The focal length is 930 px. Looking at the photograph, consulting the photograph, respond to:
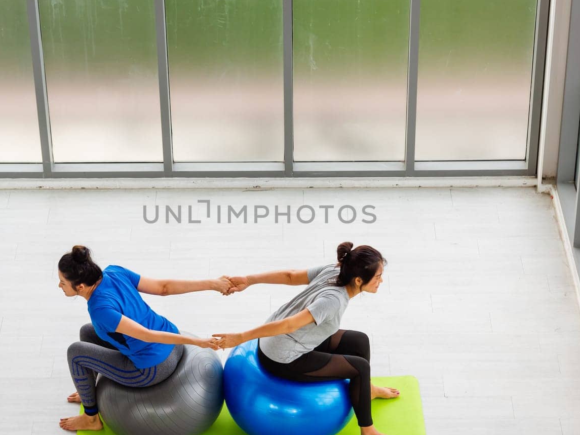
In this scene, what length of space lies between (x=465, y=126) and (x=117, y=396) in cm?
341

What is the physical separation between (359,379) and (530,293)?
167cm

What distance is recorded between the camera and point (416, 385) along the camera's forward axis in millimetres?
4718

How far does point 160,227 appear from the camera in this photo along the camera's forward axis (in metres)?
6.13

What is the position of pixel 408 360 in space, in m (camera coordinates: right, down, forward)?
(0.62, 0.75, 4.90)

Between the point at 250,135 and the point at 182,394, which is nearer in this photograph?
the point at 182,394

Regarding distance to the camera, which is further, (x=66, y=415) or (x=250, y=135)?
(x=250, y=135)

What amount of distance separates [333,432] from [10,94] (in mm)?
3539

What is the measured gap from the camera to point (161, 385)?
414 centimetres

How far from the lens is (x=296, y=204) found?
638cm

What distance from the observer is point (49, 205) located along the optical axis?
636cm

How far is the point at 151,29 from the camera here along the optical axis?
246 inches

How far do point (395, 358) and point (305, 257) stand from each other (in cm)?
112

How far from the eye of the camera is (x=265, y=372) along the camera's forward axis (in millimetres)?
4187

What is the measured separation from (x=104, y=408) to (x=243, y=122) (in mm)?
2816

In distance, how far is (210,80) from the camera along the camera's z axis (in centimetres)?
640

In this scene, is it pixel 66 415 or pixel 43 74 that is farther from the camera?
pixel 43 74

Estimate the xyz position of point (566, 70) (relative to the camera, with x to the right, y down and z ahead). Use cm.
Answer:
(177, -95, 605)

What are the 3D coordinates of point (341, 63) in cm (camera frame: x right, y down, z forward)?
(35, -104, 634)

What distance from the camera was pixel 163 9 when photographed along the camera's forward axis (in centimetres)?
616

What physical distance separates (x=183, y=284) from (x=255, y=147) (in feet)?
8.13
